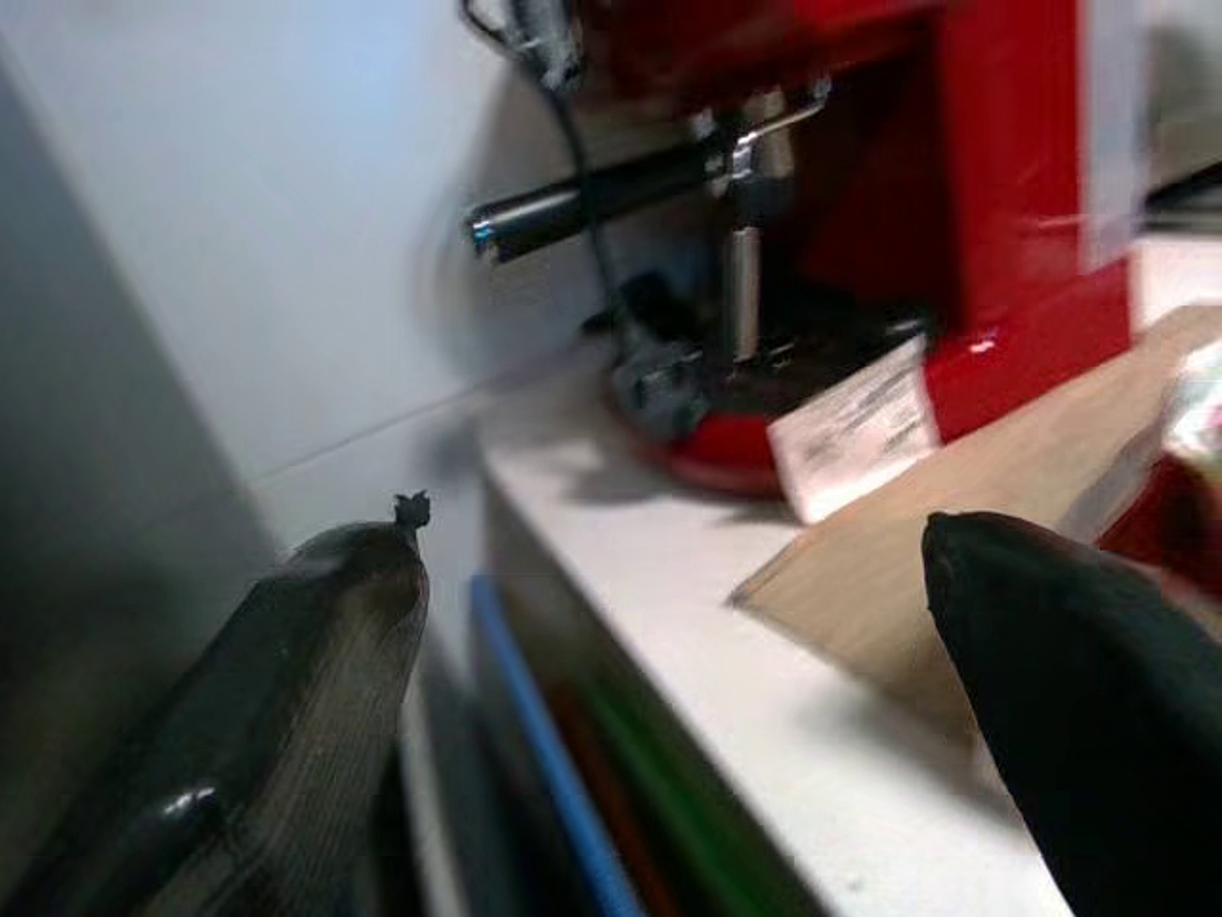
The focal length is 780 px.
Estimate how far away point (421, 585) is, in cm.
10.0
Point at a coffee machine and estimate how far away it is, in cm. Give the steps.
Pixel: (965, 239)
Edges: (474, 246), (1127, 246)
Span in the image = 1127 - 474 = 653 px
True span ≈ 31.3 cm
Depth = focal length * true span / span in the image = 780 * 31.3 / 653 = 37.4 cm
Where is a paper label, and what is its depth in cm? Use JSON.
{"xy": [863, 430], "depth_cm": 32.8}
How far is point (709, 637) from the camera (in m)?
0.29
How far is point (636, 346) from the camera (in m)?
0.36
